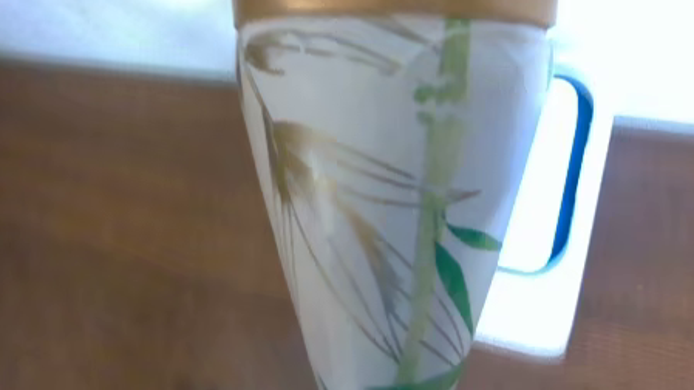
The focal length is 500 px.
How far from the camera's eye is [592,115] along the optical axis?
20.3 cm

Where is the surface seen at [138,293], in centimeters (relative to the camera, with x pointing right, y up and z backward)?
(-14.3, -6.8, -35.3)

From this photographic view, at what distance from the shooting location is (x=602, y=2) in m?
0.23

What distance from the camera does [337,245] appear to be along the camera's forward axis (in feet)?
0.20

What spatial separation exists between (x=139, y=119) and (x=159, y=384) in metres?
0.22

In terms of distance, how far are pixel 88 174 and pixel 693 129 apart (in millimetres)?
434

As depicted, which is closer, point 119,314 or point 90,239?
point 119,314

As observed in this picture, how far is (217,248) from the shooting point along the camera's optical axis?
13.65 inches

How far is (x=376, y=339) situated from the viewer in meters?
0.06

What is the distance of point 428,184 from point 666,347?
235mm

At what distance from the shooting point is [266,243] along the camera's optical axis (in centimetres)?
33.5

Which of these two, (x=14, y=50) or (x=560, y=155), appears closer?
(x=560, y=155)

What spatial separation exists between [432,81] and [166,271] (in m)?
0.33

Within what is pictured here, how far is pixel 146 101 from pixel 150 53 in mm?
40

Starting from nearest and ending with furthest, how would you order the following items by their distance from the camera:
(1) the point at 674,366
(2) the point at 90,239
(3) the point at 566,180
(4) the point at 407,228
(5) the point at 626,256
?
(4) the point at 407,228 → (3) the point at 566,180 → (1) the point at 674,366 → (5) the point at 626,256 → (2) the point at 90,239

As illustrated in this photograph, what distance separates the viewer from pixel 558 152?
0.21 m

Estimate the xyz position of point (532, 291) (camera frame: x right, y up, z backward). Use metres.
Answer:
(0.078, -0.041, -0.204)

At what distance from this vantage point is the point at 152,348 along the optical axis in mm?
329

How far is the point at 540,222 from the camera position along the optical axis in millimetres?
206

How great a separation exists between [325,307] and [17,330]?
1.315 ft

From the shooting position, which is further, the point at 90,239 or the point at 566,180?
the point at 90,239

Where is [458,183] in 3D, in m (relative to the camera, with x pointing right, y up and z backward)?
(0.014, 0.001, -0.062)

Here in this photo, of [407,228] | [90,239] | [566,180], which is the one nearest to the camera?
[407,228]
